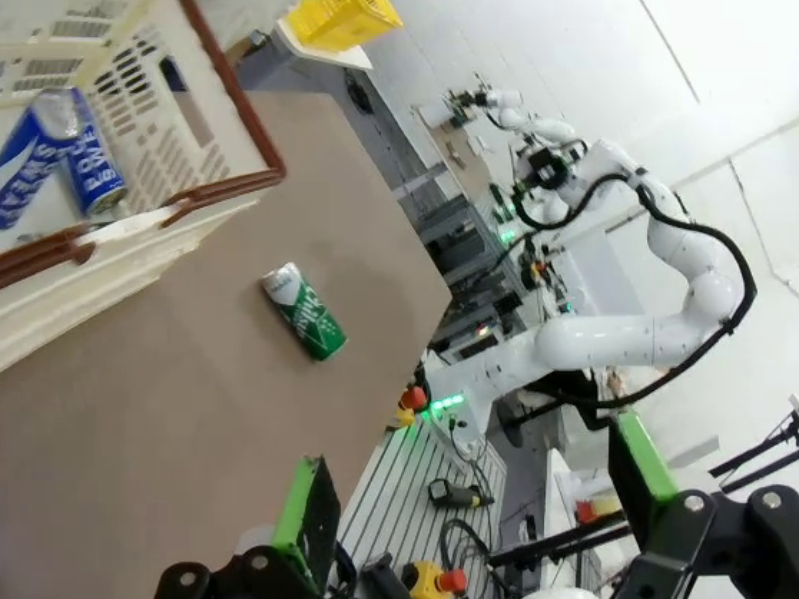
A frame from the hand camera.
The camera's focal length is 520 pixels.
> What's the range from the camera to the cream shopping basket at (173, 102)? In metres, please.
Estimated at 0.422 m.
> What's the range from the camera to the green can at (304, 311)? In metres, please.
Estimated at 0.652 m.
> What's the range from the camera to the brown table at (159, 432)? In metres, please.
Estimated at 0.417 m.
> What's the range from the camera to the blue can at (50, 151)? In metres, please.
Estimated at 0.297 m.
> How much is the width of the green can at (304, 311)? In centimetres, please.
Approximately 5.3 cm.
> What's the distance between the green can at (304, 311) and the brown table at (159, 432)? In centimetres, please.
approx 26.9 cm
